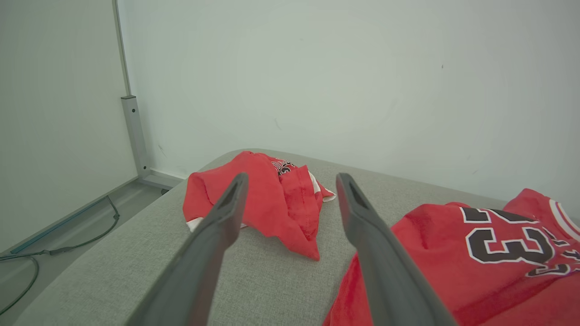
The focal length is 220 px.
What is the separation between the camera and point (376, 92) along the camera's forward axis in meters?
0.55

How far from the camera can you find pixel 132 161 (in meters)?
0.76

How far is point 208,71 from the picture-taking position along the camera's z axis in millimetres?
638

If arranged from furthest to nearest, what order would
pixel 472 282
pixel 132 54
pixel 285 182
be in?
pixel 132 54 → pixel 285 182 → pixel 472 282

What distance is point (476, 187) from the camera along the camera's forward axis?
569 millimetres

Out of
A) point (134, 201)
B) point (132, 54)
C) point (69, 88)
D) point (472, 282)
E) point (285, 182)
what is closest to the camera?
point (472, 282)

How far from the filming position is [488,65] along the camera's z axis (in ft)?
1.54

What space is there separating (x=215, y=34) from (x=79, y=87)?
378 mm

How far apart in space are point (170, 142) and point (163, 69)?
246 millimetres

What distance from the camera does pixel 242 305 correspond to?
19.7 centimetres

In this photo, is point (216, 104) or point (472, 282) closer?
point (472, 282)

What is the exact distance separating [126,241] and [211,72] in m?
0.51

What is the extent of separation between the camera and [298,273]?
0.736 feet

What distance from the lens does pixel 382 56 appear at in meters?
0.52

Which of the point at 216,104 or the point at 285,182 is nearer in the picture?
the point at 285,182

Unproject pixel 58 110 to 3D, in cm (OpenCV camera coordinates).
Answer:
(-56.4, -11.3, 51.7)

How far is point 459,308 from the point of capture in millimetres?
180

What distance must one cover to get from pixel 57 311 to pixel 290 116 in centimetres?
55.6

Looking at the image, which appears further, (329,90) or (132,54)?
(132,54)

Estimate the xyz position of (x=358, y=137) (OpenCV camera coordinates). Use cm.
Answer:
(19.2, -5.0, 60.1)

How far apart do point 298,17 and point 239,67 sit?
0.655ft

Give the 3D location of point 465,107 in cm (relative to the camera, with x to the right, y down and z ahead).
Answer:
(42.1, -11.5, 51.0)

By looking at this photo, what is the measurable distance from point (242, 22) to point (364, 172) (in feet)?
1.58
